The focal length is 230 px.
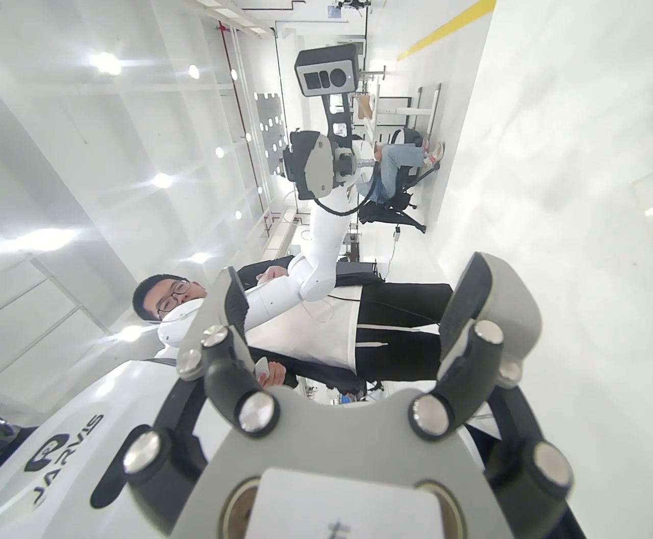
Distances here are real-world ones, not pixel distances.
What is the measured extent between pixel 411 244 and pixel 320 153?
300.2cm

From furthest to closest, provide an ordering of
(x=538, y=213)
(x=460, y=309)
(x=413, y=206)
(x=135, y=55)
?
(x=135, y=55) > (x=413, y=206) > (x=538, y=213) > (x=460, y=309)

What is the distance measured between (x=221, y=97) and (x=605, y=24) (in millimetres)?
7231

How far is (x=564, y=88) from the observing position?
0.237 meters

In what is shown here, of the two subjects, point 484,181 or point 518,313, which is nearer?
point 518,313

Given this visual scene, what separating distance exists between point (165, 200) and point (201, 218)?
28.83 inches

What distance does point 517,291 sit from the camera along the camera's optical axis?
0.077m

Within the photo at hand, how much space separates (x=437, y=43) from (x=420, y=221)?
1.872 m

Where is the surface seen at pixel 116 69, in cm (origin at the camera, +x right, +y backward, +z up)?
(-377.3, -370.7, 299.2)

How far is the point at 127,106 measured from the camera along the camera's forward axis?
3.828 meters

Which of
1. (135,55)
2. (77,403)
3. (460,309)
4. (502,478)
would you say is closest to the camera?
(502,478)

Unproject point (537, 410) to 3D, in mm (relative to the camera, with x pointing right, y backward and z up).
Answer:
(213, -252, -175)

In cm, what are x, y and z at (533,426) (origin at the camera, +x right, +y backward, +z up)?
(5.3, -6.4, -5.0)

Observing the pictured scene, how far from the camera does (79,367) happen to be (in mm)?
3189

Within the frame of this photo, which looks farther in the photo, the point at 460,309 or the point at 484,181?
the point at 484,181

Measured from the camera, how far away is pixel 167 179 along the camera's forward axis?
4.350 meters

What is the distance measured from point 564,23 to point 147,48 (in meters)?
6.479

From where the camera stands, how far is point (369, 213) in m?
2.480

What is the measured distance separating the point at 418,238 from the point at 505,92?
257.9 cm

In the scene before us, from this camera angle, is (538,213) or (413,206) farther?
(413,206)

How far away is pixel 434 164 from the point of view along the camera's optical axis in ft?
7.388

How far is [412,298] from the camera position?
2.583 feet

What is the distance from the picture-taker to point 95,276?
3391 mm
